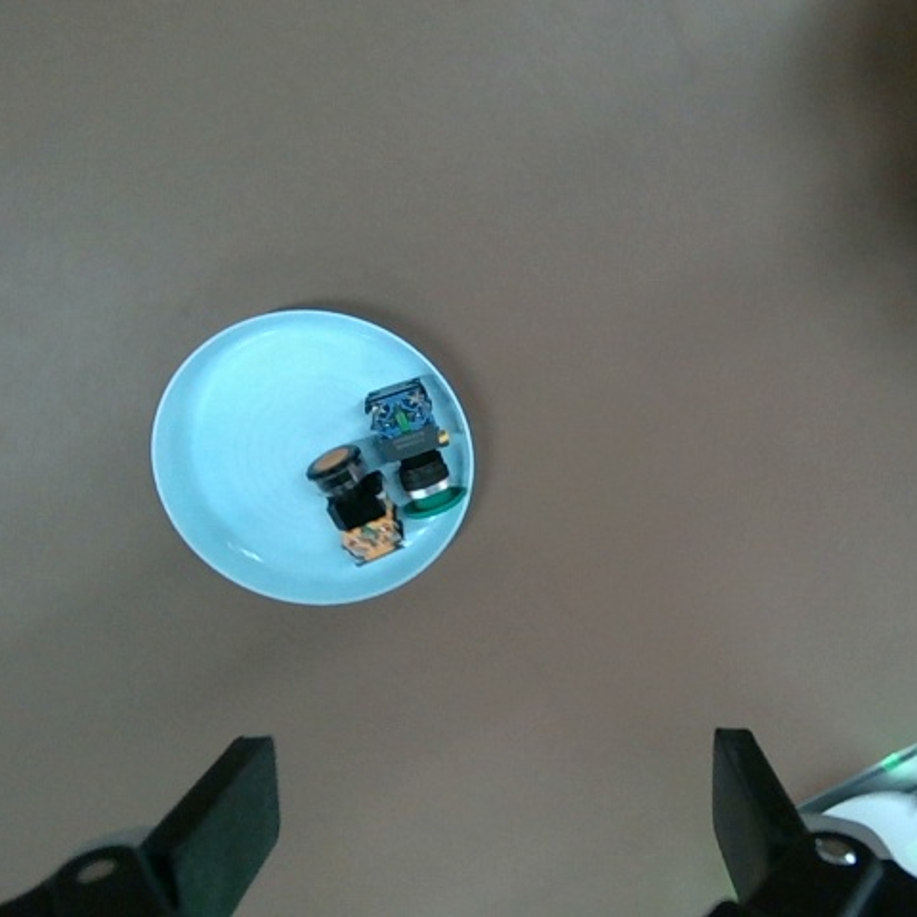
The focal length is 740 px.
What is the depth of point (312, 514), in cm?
46.6
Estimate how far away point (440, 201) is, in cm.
41.6
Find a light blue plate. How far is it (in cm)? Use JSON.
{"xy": [274, 390], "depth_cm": 43.6}
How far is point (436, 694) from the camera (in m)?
0.53
